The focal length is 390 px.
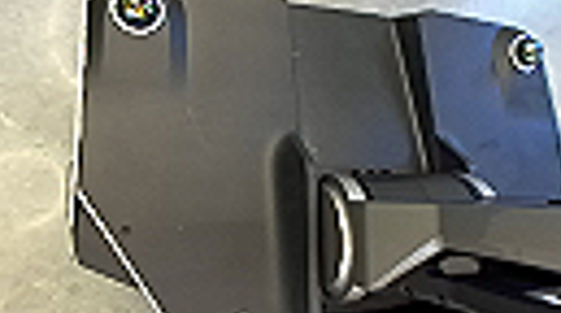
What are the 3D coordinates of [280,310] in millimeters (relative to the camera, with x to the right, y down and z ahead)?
(0, 155, 396)

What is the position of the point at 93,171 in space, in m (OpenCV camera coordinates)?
(-0.181, 0.015, 0.393)

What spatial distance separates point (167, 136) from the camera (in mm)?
416

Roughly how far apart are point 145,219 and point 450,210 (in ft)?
0.921

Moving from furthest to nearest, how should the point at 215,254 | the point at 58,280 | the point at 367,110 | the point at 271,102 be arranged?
the point at 58,280 → the point at 367,110 → the point at 271,102 → the point at 215,254

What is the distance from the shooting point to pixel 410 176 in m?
0.407

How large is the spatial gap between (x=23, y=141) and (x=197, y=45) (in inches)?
16.57

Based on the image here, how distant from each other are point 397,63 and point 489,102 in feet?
0.468

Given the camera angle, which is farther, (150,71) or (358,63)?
(358,63)

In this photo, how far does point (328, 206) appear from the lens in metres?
0.379

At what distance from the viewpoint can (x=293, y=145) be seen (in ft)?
1.403

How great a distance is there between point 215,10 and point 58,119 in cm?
39.6

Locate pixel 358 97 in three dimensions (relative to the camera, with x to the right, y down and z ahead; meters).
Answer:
(0.107, -0.080, 0.532)

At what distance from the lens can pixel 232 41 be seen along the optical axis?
45.6cm

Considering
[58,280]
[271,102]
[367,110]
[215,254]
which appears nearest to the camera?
[215,254]

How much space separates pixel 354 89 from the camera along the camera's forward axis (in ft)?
1.750

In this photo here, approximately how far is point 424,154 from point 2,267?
67.1 centimetres

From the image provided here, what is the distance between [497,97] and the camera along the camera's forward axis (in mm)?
562

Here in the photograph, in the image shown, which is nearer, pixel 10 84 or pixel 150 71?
pixel 150 71

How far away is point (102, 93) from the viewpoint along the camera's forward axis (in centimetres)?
40.8

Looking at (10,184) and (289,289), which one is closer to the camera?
(289,289)

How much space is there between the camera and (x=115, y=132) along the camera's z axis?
15.93 inches

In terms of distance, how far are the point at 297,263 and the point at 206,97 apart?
0.659 ft
